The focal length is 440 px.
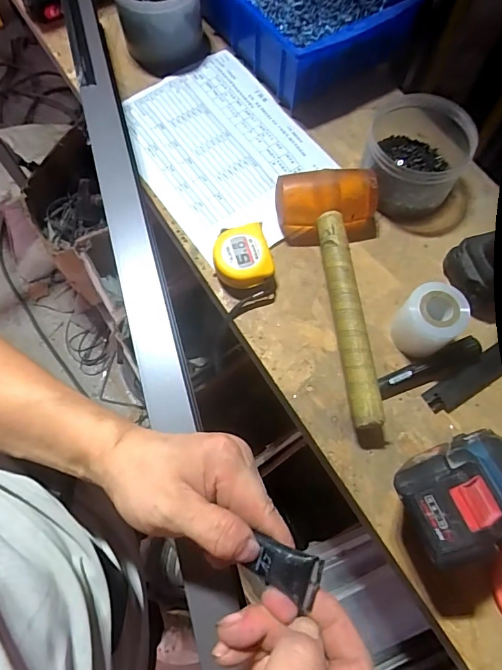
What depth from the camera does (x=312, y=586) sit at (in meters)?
0.244

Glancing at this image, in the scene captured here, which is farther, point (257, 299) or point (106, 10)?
point (106, 10)

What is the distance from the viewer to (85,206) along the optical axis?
115.7 cm

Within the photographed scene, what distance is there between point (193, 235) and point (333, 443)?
29.4cm

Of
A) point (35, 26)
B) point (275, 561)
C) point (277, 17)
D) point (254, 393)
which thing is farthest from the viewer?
point (254, 393)

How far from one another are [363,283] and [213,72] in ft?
1.184

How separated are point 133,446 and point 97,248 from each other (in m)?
0.849

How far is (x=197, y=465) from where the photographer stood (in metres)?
0.262

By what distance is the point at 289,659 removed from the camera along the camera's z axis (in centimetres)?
21.0

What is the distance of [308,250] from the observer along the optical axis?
1.676 ft

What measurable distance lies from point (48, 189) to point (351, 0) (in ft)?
3.156

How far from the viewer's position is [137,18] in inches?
21.76

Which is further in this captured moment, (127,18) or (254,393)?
(254,393)

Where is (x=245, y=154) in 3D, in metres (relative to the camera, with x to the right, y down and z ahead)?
(-0.007, -0.229, 0.553)

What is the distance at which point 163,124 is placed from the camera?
0.576m

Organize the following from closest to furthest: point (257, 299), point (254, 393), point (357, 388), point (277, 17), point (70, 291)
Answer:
point (357, 388) → point (257, 299) → point (277, 17) → point (254, 393) → point (70, 291)

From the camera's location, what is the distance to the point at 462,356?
18.11 inches

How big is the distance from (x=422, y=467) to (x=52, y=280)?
4.780ft

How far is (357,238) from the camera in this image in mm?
517

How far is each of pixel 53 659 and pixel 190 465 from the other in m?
0.127

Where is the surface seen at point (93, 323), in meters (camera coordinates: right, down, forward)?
(-0.518, -0.039, 1.437)

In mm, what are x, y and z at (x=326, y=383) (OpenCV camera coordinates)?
(79, 51, 457)

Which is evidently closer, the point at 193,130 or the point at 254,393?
the point at 193,130
